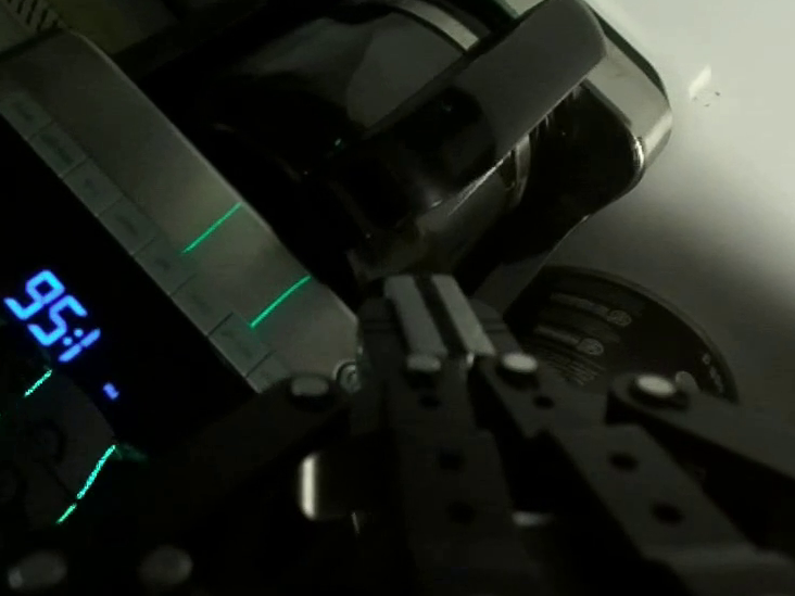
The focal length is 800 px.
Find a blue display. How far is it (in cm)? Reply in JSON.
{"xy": [72, 339], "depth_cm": 21.9}
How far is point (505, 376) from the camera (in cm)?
12.8
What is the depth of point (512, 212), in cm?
40.4
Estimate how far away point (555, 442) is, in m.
0.104
